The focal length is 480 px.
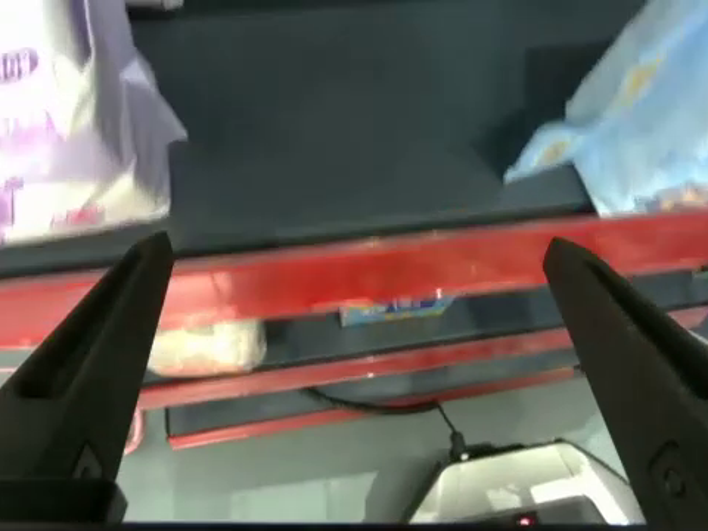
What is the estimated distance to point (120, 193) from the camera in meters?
0.195

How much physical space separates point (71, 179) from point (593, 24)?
292 millimetres

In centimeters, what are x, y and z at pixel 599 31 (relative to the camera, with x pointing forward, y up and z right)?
(29.0, 13.6, 14.2)

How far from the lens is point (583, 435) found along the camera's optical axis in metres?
1.150

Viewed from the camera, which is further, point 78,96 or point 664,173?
point 664,173

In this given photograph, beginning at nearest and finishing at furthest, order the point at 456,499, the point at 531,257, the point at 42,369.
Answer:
the point at 42,369
the point at 531,257
the point at 456,499

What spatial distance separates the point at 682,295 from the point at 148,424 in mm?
1019

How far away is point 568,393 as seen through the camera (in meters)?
1.176

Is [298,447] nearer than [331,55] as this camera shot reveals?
No

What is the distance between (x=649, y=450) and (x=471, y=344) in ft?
1.909

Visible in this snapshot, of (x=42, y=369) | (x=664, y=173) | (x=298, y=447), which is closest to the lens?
(x=42, y=369)

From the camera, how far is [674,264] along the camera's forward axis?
0.274 m

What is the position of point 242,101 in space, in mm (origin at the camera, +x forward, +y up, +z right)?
(257, 88, -61)

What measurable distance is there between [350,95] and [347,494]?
0.990 metres

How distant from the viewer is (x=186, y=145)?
0.808ft

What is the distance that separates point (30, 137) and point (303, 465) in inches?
40.50

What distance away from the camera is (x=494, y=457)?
899 millimetres

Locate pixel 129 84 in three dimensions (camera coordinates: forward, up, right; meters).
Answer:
(0.191, 0.074, -0.092)

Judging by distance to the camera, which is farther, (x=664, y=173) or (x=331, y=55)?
(x=331, y=55)

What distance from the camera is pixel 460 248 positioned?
0.816 feet

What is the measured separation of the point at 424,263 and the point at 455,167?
0.173 ft

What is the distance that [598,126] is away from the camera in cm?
21.9

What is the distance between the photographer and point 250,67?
26.3 centimetres
